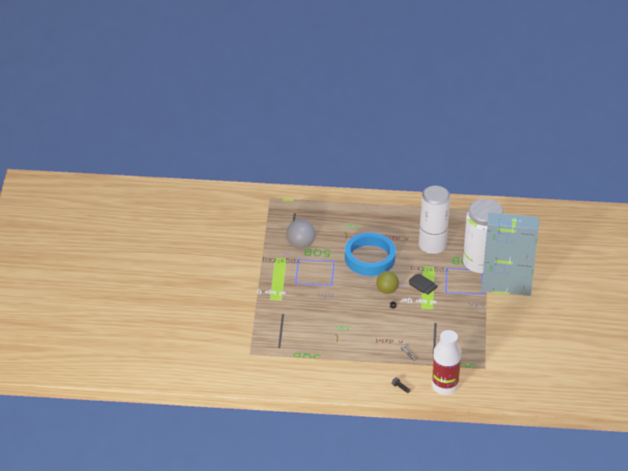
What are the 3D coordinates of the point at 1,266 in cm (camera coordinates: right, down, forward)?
(-59.2, 5.9, 414.9)

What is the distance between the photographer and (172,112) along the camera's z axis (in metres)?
5.89

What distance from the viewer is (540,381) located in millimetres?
3945

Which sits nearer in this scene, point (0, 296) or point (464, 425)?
point (0, 296)

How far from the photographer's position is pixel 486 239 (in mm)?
4028

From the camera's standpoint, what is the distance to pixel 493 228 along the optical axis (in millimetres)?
4008

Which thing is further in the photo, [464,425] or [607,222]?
[464,425]

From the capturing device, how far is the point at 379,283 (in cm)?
408.5

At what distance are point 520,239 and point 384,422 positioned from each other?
3.745 ft

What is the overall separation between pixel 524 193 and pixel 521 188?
0.02 metres

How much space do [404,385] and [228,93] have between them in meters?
2.17

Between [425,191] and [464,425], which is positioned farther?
[464,425]

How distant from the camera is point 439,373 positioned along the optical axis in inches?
153.04

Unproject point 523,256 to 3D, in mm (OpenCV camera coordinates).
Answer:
(386, 38, 4044)

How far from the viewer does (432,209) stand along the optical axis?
13.488 ft

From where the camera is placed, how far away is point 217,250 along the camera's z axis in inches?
165.07

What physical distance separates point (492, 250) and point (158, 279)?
630 millimetres
